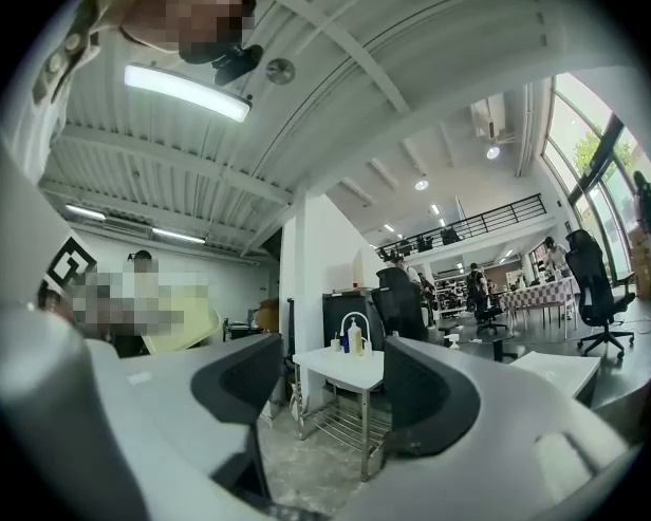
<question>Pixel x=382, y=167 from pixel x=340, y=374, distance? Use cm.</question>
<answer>650.6 cm</answer>
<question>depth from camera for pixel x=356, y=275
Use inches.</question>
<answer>120.8 in</answer>
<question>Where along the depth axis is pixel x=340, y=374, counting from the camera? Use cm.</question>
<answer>81.8 cm</answer>
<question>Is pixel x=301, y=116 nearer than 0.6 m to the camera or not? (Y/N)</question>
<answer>N</answer>
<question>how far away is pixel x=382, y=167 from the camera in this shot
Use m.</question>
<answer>5.344 m</answer>
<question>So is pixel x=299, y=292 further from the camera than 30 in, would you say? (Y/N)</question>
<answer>Y</answer>
